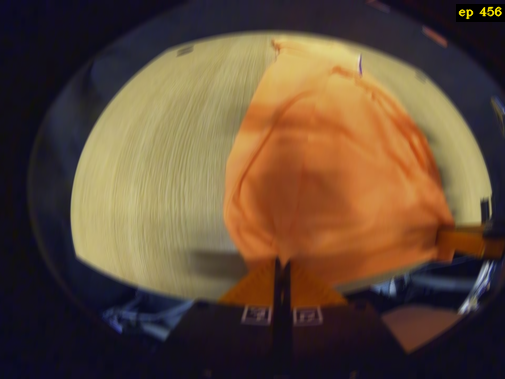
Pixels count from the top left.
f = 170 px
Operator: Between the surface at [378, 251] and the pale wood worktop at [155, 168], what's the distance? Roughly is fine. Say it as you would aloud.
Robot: Two hundred sixty millimetres.
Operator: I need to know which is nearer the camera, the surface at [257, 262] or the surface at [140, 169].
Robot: The surface at [257, 262].
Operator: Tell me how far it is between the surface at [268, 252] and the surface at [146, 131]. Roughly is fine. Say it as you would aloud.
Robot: Two hundred eighteen millimetres.
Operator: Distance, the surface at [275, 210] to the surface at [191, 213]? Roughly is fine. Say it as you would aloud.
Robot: Seventy-nine millimetres.
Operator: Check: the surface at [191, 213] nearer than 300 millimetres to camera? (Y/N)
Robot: Y.
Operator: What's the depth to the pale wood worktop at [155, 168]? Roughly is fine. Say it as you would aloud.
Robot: One hundred sixty-three millimetres.
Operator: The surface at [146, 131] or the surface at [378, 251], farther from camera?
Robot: The surface at [146, 131].
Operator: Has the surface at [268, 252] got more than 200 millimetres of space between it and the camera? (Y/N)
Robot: N.
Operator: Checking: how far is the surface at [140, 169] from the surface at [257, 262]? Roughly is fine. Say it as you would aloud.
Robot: One hundred sixty-nine millimetres.
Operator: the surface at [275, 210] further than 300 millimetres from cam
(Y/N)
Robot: N.
